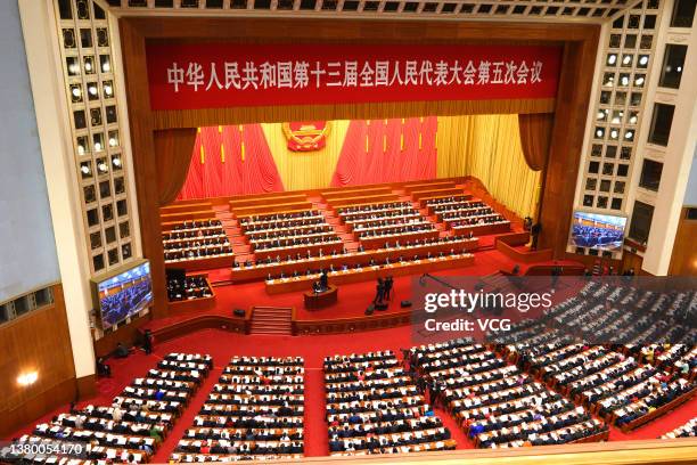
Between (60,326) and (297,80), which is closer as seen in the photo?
(60,326)

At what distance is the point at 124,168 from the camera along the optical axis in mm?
13805

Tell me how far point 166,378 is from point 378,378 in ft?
14.8

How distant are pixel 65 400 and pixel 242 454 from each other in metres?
4.48

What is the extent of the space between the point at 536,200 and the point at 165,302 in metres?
12.8

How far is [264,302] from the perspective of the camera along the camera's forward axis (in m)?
16.3

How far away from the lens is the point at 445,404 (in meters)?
12.0

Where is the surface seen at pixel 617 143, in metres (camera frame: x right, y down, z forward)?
(7.97, -2.64, 17.50)

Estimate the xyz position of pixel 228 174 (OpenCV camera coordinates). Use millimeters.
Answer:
(-4560, -2183, 22453)

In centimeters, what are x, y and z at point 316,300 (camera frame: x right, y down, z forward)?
(-87, 183, 1595)

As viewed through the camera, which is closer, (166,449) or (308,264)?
(166,449)

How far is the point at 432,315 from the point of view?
16047 mm

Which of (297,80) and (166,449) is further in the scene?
(297,80)

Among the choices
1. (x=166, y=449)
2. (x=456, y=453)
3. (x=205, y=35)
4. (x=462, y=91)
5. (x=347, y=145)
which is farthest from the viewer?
(x=347, y=145)

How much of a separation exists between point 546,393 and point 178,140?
1033 cm

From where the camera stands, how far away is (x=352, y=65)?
15469mm

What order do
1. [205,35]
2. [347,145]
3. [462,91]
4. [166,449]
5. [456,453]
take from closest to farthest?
[456,453] → [166,449] → [205,35] → [462,91] → [347,145]

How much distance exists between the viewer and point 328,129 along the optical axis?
77.4ft

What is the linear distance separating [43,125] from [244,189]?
12.4m

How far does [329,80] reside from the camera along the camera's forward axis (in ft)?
50.3

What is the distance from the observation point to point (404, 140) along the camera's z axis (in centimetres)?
2450

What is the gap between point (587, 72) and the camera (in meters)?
17.1

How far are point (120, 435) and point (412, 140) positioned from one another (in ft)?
57.0
